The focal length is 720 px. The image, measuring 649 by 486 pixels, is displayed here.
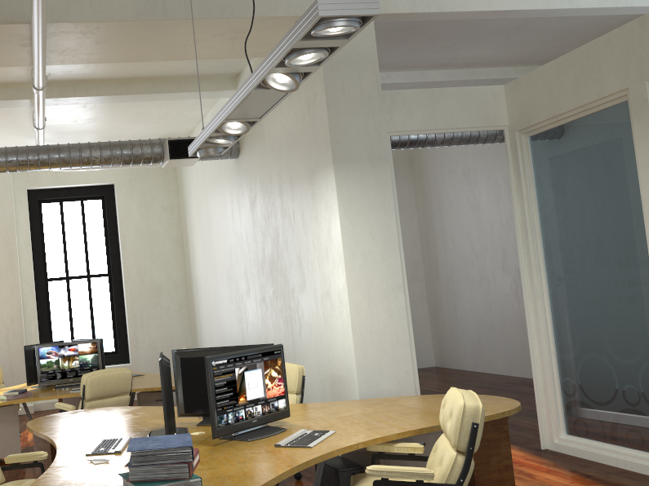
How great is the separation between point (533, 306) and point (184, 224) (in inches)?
279

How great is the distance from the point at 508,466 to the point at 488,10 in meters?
4.36

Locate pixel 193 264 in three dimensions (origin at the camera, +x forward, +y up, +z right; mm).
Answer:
(12465, -372, -2253)

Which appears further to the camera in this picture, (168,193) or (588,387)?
(168,193)

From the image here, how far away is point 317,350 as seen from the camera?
24.3 ft

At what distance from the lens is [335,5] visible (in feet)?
11.4

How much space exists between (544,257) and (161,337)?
750 cm

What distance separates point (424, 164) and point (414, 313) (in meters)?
2.85

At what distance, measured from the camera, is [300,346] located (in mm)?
7836

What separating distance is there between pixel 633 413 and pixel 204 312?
7.00m

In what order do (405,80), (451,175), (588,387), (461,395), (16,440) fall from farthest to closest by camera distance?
(451,175)
(405,80)
(16,440)
(588,387)
(461,395)

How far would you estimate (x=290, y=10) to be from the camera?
6732 millimetres

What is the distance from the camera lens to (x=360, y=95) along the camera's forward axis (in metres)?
6.90

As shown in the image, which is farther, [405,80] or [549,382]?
[405,80]

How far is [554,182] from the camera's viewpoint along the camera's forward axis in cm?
706

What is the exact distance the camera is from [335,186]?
673cm

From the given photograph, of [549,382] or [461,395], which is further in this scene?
[549,382]

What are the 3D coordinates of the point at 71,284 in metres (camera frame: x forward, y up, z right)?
(19.57, -1.16, -7.07)

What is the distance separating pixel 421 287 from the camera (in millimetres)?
14795

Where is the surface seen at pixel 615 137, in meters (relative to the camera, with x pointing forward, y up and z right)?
(6.41, 0.82, 2.21)

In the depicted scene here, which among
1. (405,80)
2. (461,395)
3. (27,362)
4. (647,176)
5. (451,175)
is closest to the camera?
(461,395)

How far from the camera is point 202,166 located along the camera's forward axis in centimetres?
1133

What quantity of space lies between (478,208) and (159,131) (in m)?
5.51
